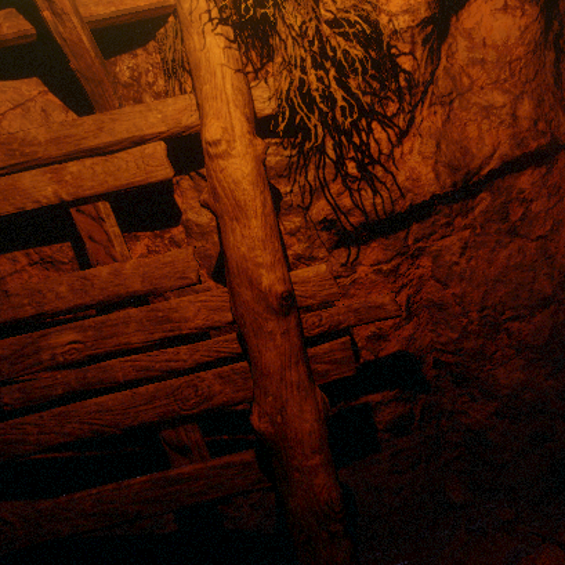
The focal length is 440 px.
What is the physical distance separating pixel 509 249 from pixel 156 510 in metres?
3.00

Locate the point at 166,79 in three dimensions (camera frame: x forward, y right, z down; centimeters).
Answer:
(294, -77, -137)

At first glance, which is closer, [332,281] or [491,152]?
[332,281]

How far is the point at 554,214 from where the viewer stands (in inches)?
127

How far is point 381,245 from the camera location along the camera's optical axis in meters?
3.21

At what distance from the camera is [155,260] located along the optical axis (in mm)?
2878

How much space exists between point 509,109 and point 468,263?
117 cm

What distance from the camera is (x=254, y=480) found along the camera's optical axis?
284cm

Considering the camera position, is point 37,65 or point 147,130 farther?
point 37,65

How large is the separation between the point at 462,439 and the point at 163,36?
3.80 metres

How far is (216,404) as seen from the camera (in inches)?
113

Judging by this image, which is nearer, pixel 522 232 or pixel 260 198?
pixel 260 198

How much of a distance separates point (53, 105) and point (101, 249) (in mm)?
1216

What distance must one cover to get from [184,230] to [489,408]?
2773mm

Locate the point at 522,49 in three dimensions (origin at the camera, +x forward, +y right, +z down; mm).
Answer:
(2912, 1714, -1666)

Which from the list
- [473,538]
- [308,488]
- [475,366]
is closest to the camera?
[308,488]

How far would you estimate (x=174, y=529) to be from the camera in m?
3.43

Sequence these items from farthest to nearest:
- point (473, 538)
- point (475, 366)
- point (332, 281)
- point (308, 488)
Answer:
point (475, 366) → point (473, 538) → point (332, 281) → point (308, 488)

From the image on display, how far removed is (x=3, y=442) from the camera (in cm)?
293

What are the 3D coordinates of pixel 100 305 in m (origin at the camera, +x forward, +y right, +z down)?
(2.92, -1.15, 0.14)

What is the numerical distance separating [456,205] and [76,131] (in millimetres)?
2673

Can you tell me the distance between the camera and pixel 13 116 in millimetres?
3223

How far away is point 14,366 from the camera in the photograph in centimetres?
293
